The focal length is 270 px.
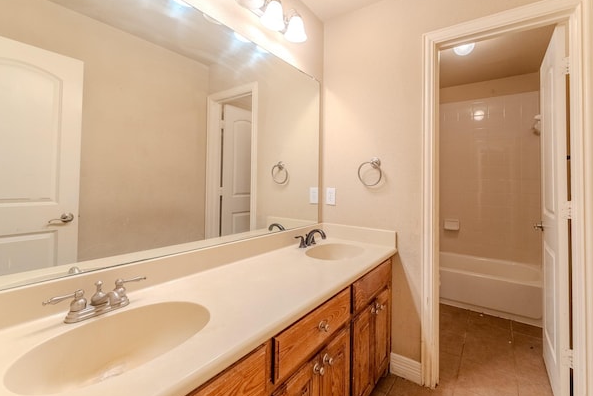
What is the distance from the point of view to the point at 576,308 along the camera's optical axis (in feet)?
4.05

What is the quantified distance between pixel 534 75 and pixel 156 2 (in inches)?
134

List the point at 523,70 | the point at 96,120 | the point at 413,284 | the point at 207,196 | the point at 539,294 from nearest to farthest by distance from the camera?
1. the point at 96,120
2. the point at 207,196
3. the point at 413,284
4. the point at 539,294
5. the point at 523,70

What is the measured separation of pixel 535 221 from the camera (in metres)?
2.72

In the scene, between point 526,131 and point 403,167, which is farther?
point 526,131

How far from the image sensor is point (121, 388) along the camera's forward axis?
50 centimetres

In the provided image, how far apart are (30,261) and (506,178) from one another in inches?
146

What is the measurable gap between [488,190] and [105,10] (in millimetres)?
3500

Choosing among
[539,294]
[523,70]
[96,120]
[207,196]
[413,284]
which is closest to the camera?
[96,120]

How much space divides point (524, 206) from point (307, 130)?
8.15 ft

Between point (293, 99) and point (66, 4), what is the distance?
122cm

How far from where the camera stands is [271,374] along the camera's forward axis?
0.78 m

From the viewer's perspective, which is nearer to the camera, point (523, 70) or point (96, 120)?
point (96, 120)

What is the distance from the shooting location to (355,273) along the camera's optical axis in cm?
120

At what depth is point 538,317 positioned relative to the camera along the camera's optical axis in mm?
2233

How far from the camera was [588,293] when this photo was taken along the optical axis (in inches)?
46.7

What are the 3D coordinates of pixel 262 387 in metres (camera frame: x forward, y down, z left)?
(0.74, 0.52, 0.09)

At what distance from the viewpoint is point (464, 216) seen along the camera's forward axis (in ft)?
10.2

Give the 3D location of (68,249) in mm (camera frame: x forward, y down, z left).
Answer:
(942, 178, 791)

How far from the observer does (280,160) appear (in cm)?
184

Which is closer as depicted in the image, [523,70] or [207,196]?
[207,196]

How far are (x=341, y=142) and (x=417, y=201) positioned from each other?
65 cm

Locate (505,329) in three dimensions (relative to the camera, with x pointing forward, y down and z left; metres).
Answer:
(2.20, 1.07, -1.71)
